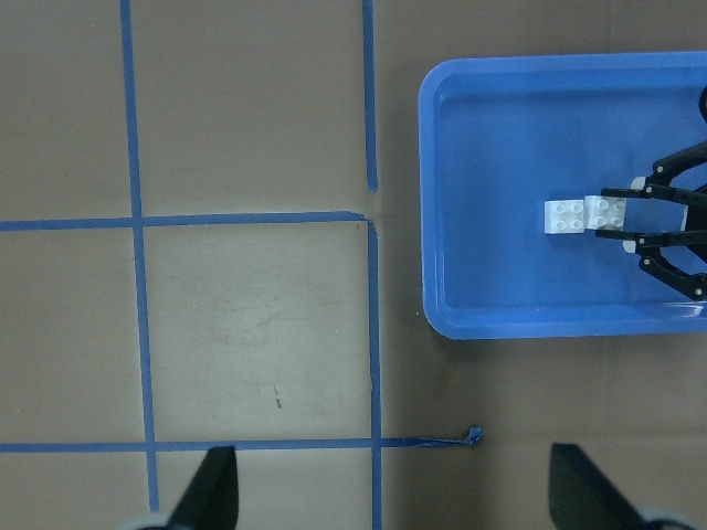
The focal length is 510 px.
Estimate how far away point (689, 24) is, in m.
0.50
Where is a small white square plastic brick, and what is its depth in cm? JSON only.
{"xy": [563, 215], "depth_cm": 49.7}
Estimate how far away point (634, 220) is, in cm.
51.7
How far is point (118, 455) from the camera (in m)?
0.55
